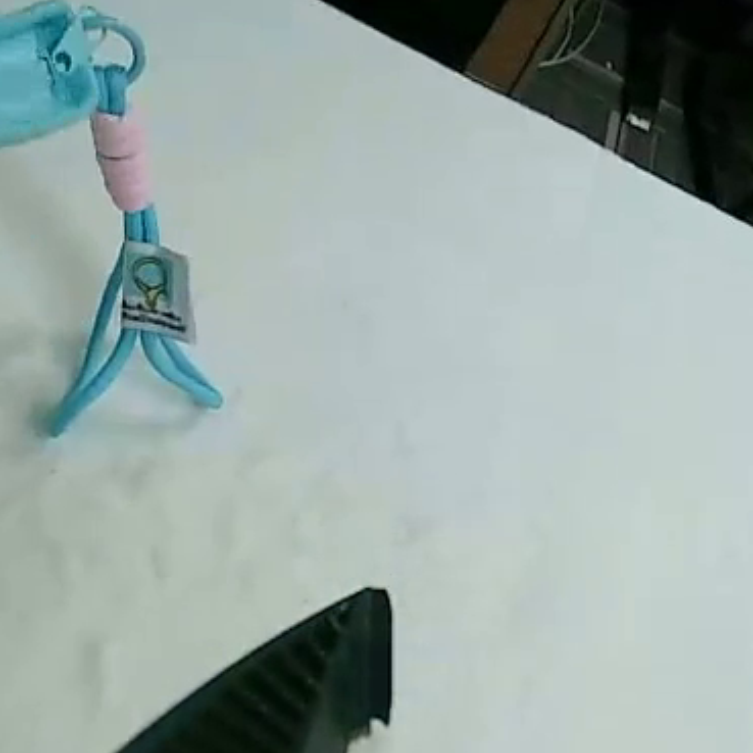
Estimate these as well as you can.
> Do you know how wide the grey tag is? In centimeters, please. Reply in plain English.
2.1 cm or so.
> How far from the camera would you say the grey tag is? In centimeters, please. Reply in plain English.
31.4 cm or so.
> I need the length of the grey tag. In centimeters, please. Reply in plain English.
3.1 cm, roughly.
